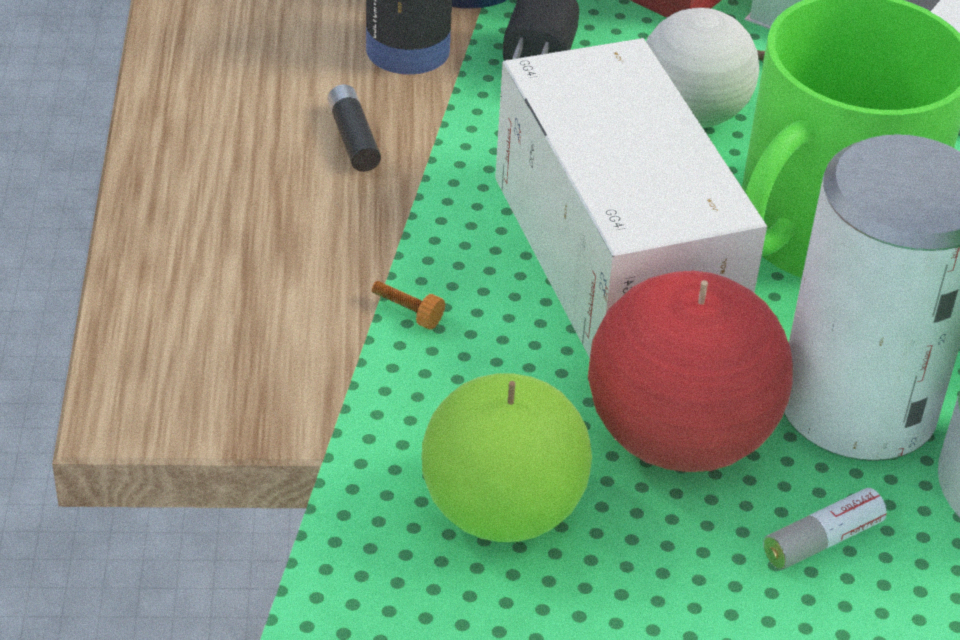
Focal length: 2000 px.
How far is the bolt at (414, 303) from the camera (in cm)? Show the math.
Actual span ~ 3.4 cm
Edge pixels: (374, 283), (441, 317)
Span in pixels = sqrt((441 - 374)**2 + (317 - 283)**2) = 75 px
Distance from the camera = focal length * actual span / span in pixels = 2000 * 3.4 / 75 = 90.7 cm
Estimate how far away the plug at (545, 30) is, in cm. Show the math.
Actual span ~ 3.5 cm
Edge pixels: (506, 30), (576, 30)
Span in pixels = 576 - 506 = 70 px
Distance from the camera = focal length * actual span / span in pixels = 2000 * 3.5 / 70 = 100.0 cm
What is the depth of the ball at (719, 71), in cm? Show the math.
Actual span ~ 5.3 cm
Edge pixels: (680, 12), (743, 107)
Span in pixels = sqrt((743 - 680)**2 + (107 - 12)**2) = 114 px
Distance from the camera = focal length * actual span / span in pixels = 2000 * 5.3 / 114 = 93.0 cm
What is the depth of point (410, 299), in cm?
85.6
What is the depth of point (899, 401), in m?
0.78
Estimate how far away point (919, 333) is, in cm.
75.9
